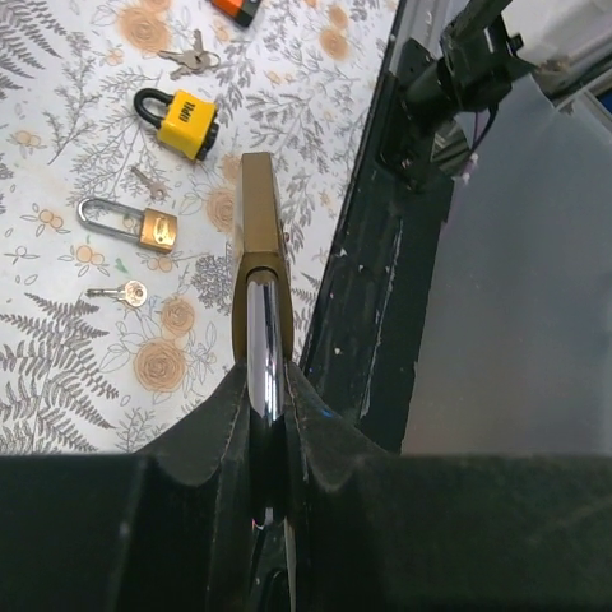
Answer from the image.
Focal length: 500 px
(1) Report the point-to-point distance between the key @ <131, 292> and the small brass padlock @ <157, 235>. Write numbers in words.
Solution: forty-eight millimetres
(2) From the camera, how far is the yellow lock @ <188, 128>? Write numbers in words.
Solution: three hundred ninety-six millimetres
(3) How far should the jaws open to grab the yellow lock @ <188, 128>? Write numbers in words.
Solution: forty-six millimetres
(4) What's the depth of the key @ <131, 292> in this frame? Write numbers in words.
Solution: three hundred seventy-five millimetres
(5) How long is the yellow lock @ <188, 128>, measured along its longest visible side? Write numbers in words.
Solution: sixty-nine millimetres
